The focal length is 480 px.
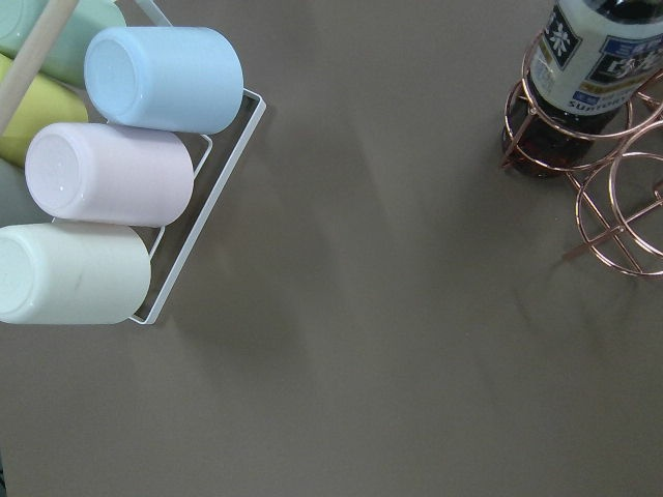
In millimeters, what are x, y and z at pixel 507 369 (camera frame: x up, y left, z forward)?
(-94, -139, 383)

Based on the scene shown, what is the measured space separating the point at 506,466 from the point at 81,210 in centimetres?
35.5

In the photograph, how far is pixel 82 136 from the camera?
0.946 feet

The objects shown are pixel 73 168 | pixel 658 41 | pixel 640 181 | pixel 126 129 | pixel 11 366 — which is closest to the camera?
pixel 658 41

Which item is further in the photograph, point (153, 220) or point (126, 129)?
point (153, 220)

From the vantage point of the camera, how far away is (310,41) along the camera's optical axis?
452 millimetres

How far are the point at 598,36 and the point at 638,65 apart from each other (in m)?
0.034

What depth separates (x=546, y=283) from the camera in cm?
38.9

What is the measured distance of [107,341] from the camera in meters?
0.439

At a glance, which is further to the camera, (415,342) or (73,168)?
(415,342)

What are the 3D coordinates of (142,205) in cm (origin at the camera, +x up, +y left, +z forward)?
(3.1, 12.8, 32.5)

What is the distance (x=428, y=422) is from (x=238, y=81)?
300 mm

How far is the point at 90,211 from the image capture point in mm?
298

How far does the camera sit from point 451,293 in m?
0.399

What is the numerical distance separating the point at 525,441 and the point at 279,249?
253 mm

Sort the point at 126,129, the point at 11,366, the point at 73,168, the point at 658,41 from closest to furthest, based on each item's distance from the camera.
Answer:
the point at 658,41, the point at 73,168, the point at 126,129, the point at 11,366

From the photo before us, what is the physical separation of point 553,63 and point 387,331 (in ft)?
0.756

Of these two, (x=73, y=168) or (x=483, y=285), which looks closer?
(x=73, y=168)

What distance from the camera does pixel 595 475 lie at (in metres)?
0.362

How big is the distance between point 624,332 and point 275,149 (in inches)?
12.91

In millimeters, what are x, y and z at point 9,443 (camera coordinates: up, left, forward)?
(-176, 295, 438)

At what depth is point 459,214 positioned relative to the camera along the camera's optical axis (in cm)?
40.7

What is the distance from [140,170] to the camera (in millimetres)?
314
